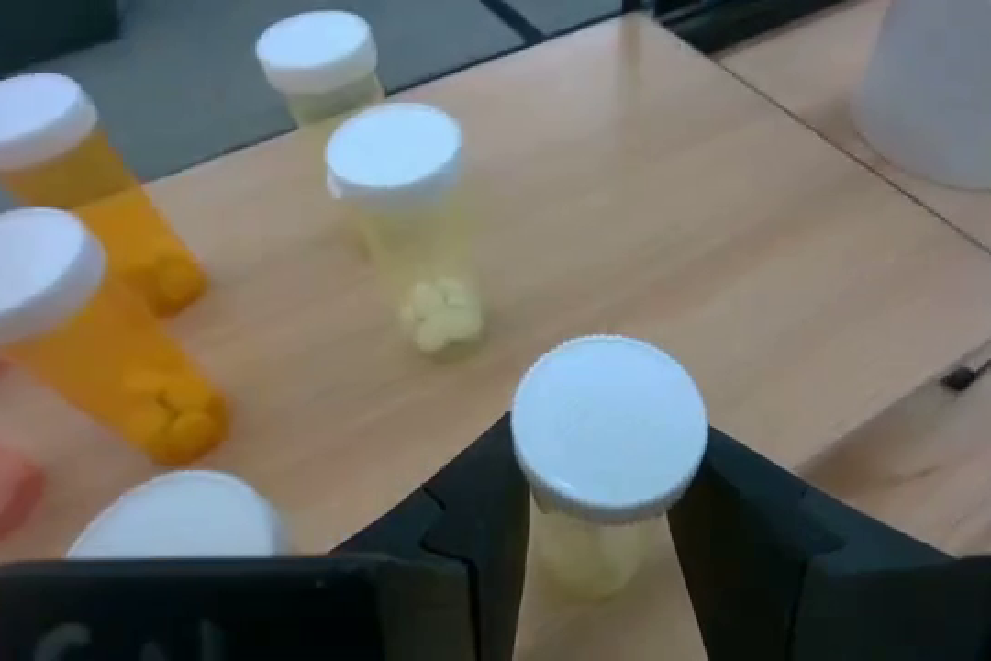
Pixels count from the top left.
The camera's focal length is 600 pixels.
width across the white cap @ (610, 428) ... 1.1 inches
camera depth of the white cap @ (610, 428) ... 3.3 inches
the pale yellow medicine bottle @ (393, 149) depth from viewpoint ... 4.5 inches
